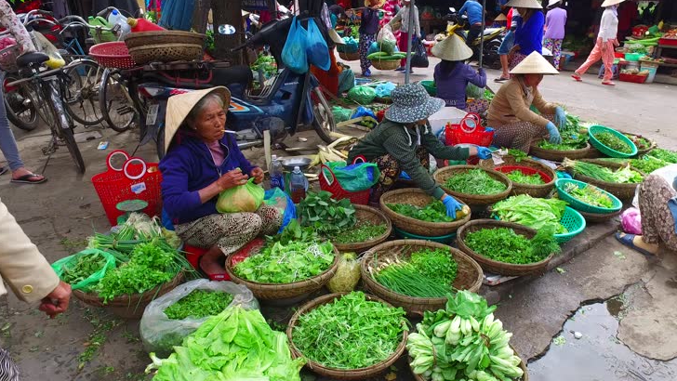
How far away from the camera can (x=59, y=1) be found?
963cm

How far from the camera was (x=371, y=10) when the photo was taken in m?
10.4

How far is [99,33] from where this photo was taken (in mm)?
6669

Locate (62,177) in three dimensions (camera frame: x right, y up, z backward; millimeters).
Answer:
(-2933, 129, -4758)

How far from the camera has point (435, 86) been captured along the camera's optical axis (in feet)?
21.0

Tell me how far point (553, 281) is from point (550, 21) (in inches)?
370

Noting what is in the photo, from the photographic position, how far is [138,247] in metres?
2.74

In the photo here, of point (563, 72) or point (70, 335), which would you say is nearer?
point (70, 335)

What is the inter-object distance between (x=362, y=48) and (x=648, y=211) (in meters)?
8.25

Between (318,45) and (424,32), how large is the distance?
13230 millimetres

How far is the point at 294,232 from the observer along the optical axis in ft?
9.99

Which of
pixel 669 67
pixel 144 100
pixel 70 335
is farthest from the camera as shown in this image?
pixel 669 67

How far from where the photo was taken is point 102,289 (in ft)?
8.19

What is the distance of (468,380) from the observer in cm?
210

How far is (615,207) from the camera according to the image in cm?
382

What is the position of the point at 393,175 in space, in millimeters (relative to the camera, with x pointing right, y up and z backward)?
(505, 137, -3881)

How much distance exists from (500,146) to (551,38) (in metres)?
7.34

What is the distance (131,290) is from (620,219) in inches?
162

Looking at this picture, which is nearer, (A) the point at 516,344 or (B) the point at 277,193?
(A) the point at 516,344

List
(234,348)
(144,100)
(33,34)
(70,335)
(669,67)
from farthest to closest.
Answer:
(669,67) → (33,34) → (144,100) → (70,335) → (234,348)

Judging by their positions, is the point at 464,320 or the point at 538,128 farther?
the point at 538,128

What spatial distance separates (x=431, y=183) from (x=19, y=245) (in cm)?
274

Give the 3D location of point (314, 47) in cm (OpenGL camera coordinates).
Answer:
(-25, 157, -480)
